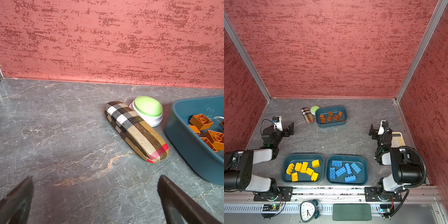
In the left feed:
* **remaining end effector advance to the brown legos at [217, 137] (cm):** 15.8
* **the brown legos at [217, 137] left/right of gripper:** right
